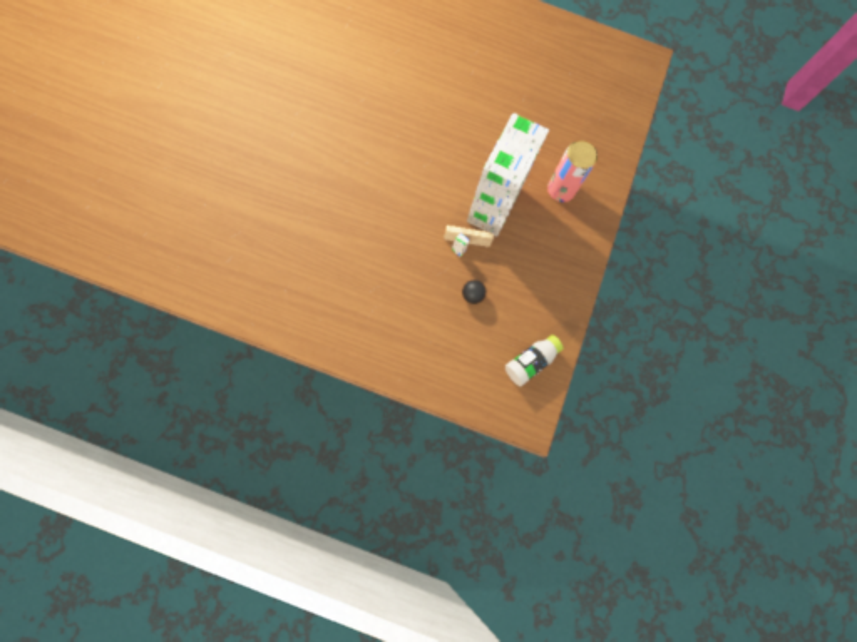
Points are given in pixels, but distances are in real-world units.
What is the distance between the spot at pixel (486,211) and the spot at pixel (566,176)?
15.4 centimeters

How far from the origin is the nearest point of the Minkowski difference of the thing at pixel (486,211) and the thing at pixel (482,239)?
1.5 centimeters

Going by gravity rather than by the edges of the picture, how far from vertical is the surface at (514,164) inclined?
90 deg

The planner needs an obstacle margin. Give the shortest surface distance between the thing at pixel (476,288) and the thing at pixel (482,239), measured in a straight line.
7.6 centimeters

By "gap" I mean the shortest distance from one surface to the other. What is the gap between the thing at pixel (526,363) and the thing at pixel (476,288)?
11.3 centimeters

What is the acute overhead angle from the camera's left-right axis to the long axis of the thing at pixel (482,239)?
8 deg

